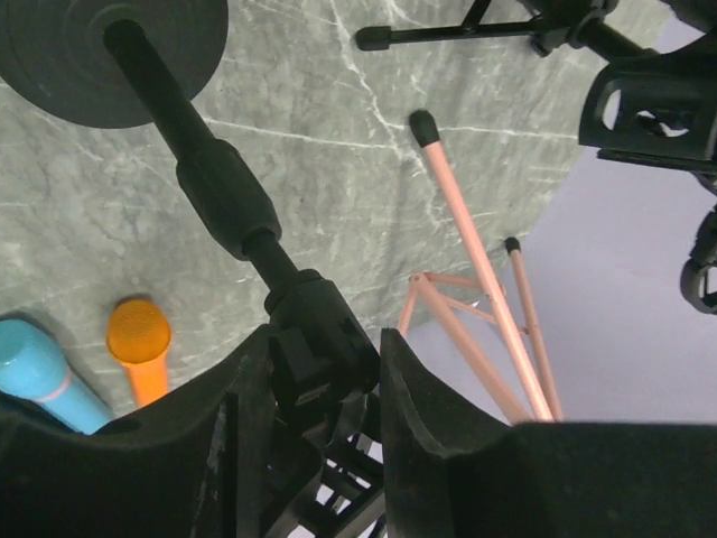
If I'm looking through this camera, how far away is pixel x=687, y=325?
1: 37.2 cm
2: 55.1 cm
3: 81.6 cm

2

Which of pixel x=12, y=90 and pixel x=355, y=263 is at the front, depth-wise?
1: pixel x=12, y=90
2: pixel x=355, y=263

1

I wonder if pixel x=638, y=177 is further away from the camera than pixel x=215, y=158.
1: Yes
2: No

1

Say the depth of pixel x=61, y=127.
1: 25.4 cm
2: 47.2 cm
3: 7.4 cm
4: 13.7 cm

1

